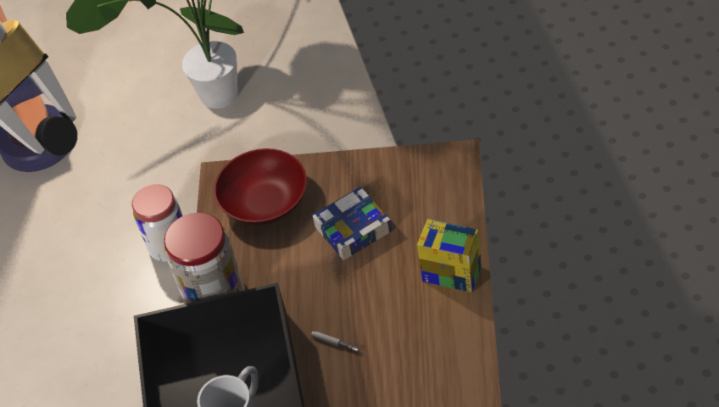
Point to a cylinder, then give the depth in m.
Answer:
(57, 135), 1.646 m

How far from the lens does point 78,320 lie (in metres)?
1.92

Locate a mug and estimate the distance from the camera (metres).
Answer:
(230,390), 1.744 metres

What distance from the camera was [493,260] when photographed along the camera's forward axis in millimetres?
2989

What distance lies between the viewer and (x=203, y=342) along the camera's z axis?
186.1 cm

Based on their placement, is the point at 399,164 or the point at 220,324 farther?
the point at 399,164

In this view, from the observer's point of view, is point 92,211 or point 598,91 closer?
point 92,211

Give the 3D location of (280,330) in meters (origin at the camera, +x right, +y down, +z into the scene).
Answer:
(-0.110, 0.176, 1.859)

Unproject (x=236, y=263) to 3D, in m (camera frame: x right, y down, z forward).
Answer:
(-0.170, 0.083, 1.864)

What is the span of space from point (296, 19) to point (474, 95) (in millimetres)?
1128

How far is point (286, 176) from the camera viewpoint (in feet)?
6.62

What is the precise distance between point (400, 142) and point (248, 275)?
1.36 metres

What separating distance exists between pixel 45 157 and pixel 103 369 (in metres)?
0.40

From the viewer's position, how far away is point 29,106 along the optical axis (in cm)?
203.1

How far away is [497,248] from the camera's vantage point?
3.01 meters

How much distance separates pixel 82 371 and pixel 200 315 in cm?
18.6

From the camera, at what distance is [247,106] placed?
2.13 metres

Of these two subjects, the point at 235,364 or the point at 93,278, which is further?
the point at 93,278

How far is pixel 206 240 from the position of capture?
179.5 centimetres
